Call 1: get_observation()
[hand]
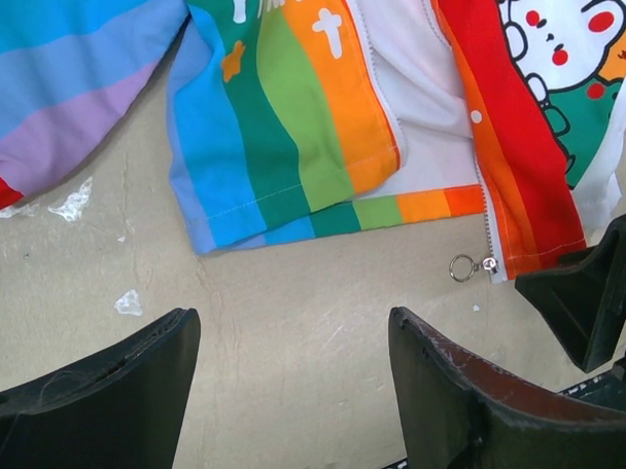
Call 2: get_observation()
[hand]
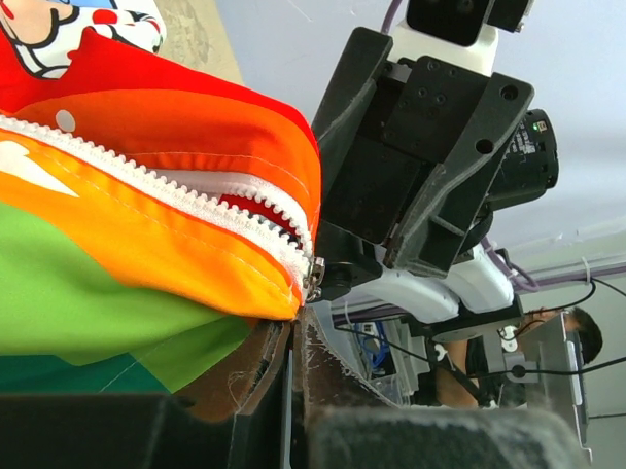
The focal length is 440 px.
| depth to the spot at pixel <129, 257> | 11 cm |
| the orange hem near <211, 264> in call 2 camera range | 12 cm |
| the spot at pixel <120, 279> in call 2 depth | 11 cm |
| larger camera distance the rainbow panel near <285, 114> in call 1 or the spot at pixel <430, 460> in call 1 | the rainbow panel near <285, 114> in call 1 |
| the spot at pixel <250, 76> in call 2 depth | 64 cm |
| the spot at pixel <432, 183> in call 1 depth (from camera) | 32 cm |
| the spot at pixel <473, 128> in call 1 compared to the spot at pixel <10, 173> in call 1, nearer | the spot at pixel <10, 173> in call 1 |
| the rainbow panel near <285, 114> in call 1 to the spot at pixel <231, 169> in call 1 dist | 5 cm |
